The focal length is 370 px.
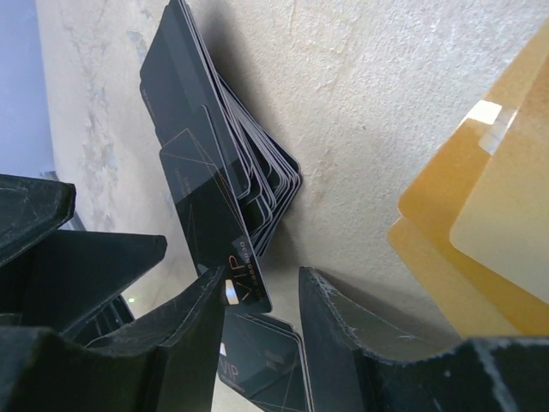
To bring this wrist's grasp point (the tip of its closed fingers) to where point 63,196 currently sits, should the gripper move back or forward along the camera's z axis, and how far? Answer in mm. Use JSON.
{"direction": "back", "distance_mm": 29}

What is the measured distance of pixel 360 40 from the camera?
112 mm

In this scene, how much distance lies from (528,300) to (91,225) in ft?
1.458

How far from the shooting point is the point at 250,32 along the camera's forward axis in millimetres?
148

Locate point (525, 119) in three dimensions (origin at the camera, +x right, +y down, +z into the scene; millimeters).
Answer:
(44, -15, 66)

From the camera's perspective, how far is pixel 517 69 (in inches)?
2.60

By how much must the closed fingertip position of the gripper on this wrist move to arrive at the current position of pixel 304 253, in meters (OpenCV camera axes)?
(0.018, -0.009, 0.003)

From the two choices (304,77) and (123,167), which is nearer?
(304,77)

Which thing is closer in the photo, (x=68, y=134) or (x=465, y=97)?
(x=465, y=97)

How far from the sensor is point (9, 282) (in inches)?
7.58

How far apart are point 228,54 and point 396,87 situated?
0.278ft

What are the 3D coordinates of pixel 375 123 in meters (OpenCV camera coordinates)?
(0.031, -0.025, 0.114)

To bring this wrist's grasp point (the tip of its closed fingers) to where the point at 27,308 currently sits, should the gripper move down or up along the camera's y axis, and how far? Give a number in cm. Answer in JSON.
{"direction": "down", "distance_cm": 2.8}

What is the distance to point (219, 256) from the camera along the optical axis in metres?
0.159

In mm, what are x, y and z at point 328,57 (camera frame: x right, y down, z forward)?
(17, -49, 122)

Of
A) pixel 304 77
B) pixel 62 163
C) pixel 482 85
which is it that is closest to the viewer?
pixel 482 85

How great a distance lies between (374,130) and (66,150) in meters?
0.440

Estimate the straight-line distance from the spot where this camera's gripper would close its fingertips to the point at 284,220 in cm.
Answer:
2.6

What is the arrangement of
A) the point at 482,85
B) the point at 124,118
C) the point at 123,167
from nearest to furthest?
the point at 482,85 → the point at 124,118 → the point at 123,167

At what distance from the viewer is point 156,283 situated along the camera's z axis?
29.5cm

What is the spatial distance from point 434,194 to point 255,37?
0.333ft

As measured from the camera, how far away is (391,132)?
111mm

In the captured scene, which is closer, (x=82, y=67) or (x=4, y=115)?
(x=82, y=67)

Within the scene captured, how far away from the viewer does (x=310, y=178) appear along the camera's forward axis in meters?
0.140

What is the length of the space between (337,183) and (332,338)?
0.065 metres

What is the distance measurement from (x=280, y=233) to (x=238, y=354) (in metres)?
0.090

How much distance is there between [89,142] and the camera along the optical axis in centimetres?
35.9
